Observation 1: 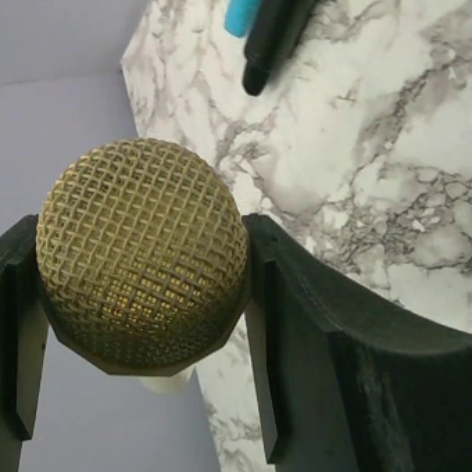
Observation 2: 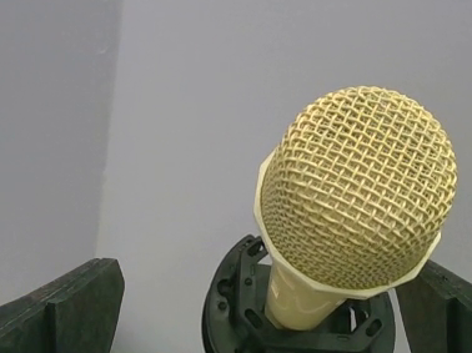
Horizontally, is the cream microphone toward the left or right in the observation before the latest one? left
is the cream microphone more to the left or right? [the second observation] right
